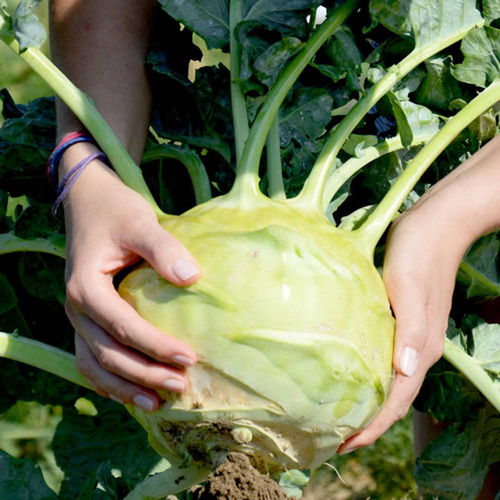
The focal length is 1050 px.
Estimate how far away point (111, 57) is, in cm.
75.0
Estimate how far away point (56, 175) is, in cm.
72.4
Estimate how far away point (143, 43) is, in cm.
77.0
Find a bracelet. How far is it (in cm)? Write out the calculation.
Position in the image: (73, 178)
Edge pixels: (52, 212), (97, 151)
Apparent size = √((97 - 52)² + (212 - 151)²) = 76 px
True size ≈ 5.0 cm
Distance from the camera = focal length · true size / apparent size = 1050 · 5.0 / 76 = 69.1 cm
